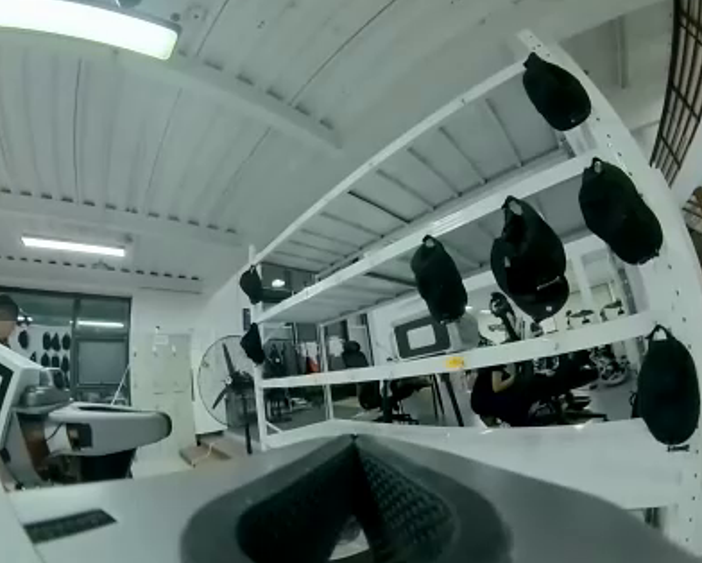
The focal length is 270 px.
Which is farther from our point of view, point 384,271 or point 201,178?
point 201,178

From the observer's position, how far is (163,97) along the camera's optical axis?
1526 millimetres

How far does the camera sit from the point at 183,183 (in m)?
2.407

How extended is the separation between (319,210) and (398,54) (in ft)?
4.211

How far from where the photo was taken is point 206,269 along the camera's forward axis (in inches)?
172.23

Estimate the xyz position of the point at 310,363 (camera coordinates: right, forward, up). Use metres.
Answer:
(-0.909, 5.820, -1.808)

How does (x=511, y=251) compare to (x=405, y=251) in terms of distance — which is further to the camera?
(x=405, y=251)

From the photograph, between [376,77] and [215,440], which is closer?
[376,77]

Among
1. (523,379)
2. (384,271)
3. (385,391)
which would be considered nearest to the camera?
(384,271)

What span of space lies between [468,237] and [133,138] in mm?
2553

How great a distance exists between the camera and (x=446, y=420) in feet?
9.805

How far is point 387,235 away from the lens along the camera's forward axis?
1839 millimetres

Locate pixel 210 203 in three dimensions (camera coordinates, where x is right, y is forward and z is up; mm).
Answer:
(-1555, 2804, 882)

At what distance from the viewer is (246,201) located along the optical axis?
9.483ft

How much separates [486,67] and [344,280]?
1.709 metres

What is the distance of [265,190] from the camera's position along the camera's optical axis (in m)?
2.784

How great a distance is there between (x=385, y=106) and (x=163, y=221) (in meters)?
2.711

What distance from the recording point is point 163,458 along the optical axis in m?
3.015

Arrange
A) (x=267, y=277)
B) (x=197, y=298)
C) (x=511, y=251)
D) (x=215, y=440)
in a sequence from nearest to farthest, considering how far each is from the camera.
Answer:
(x=511, y=251) → (x=215, y=440) → (x=197, y=298) → (x=267, y=277)

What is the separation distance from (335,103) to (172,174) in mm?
1639

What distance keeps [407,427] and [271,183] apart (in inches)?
99.45

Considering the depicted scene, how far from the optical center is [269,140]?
2.152m

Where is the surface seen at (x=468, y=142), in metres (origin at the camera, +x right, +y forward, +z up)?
(0.501, 1.063, 0.610)
